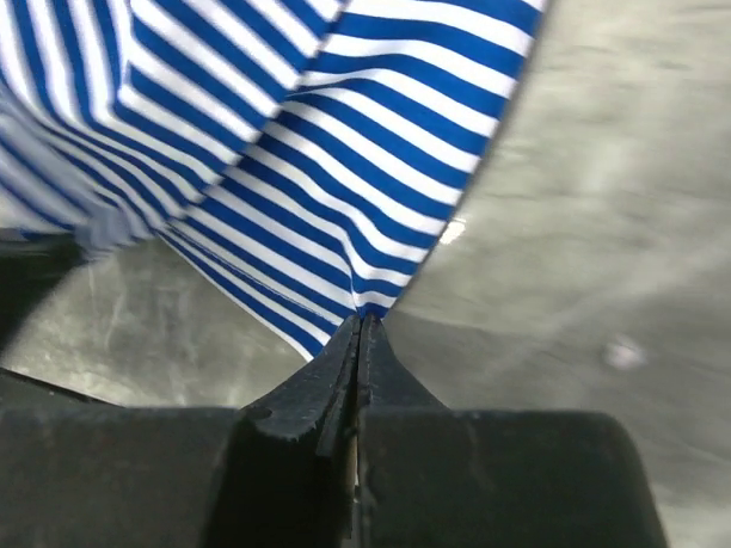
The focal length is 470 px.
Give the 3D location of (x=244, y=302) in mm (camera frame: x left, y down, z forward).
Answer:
(44, 10, 171)

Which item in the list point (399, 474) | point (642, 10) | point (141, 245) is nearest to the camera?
point (399, 474)

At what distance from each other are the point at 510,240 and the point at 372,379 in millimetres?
60

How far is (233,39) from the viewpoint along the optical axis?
118 mm

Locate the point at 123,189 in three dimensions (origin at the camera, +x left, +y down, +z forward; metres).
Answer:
(0.076, -0.027, 0.148)

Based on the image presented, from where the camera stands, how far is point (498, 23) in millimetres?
108

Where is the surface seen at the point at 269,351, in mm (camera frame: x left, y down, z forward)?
(36, 29, 179)

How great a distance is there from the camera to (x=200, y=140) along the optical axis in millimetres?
130

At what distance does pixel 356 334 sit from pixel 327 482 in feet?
0.23

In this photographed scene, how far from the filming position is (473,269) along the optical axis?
0.14 meters

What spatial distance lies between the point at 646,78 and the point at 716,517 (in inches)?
4.64

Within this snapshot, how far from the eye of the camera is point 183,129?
0.13 metres

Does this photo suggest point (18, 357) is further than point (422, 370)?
Yes

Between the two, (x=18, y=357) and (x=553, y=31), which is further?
(x=18, y=357)

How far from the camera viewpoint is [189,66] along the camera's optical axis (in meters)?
0.12

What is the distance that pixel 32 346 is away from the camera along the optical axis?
0.25 metres

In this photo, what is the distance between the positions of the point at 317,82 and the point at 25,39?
75mm

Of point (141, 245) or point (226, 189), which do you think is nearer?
point (226, 189)

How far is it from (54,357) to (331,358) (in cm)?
20.9

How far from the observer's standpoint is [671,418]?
0.12 metres

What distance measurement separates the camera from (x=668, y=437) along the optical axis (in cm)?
12.4

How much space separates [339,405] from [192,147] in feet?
0.29

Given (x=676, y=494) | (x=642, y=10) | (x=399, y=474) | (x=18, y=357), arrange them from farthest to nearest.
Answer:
1. (x=18, y=357)
2. (x=676, y=494)
3. (x=642, y=10)
4. (x=399, y=474)
